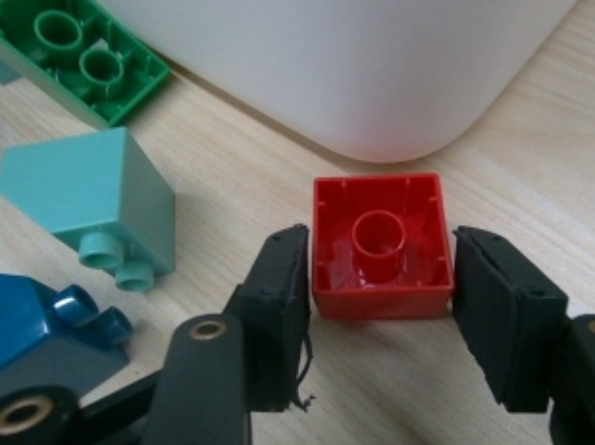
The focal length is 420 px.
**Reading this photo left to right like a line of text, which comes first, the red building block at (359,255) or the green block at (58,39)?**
the green block

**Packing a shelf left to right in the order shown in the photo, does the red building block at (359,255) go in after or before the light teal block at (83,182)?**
after

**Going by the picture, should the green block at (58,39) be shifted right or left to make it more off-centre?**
left

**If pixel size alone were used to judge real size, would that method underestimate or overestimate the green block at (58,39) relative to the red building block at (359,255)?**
underestimate

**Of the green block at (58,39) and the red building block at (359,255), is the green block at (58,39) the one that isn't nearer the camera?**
yes

